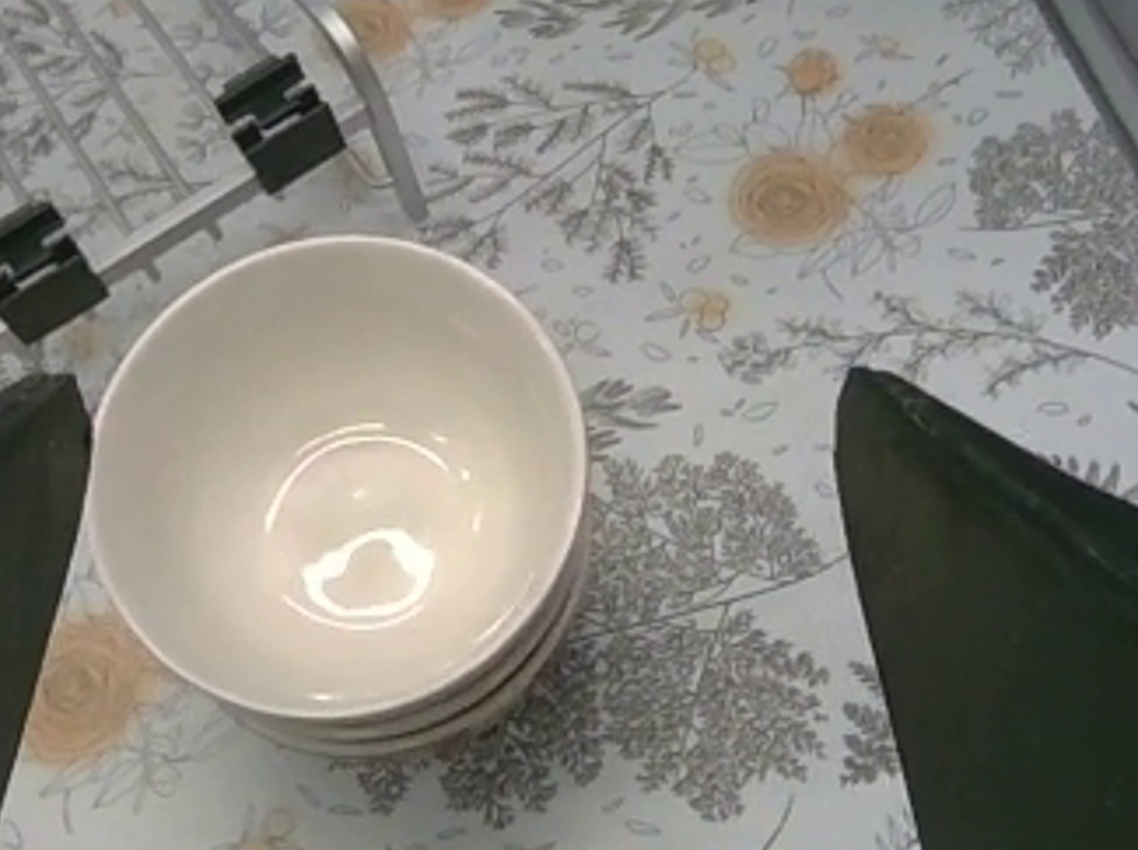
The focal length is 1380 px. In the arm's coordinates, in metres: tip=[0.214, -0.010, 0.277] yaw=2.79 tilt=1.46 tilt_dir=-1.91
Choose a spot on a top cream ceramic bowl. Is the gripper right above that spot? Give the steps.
Top cream ceramic bowl: at (341, 438)
Where the gripper would land: (631, 847)
Offset right in the picture ≈ -0.069 m
Offset up in the picture ≈ 0.096 m
Picture right, in the arm's axes = (cos(yaw), sin(yaw)) = (cos(2.79), sin(2.79)) = (-0.939, 0.344)
Picture up, in the arm's axes = (-sin(yaw), cos(yaw)) = (-0.344, -0.939)
Move = offset right × picture right + offset up × picture up = -0.069 × (-0.939, 0.344) + 0.096 × (-0.344, -0.939) = (0.032, -0.114) m
Target = tip + move = (0.214, -0.010) + (0.032, -0.114) = (0.246, -0.124) m
Length of the move = √(0.032² + (-0.114)²) = 0.118 m
Lined up (within 0.02 m)? 0.118 ≥ 0.02, so no
